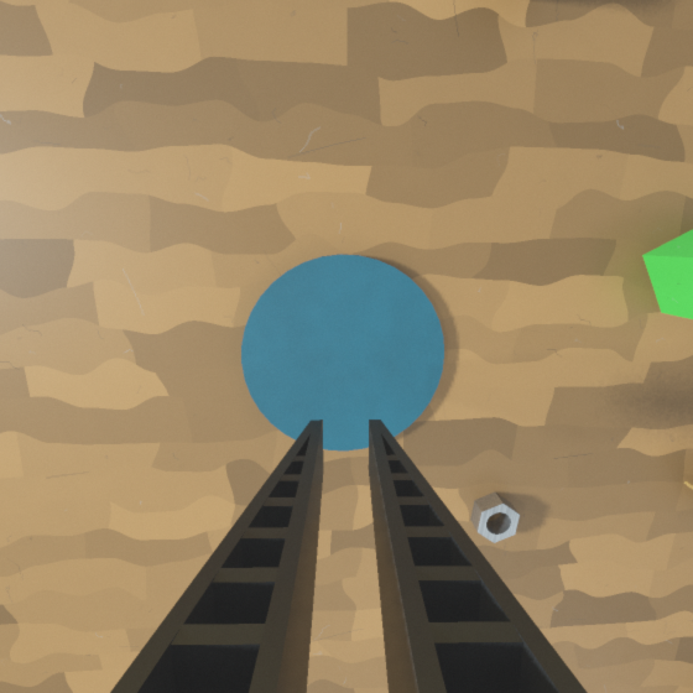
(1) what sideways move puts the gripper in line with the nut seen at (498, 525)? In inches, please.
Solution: 3.0 inches right
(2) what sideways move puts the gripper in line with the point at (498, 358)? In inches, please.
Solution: 2.8 inches right
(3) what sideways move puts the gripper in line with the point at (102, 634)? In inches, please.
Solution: 5.0 inches left
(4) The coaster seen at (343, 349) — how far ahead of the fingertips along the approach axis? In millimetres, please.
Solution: 70 millimetres
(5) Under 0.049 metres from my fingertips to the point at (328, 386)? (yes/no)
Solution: No
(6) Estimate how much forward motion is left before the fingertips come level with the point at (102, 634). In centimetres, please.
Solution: 6.9 centimetres
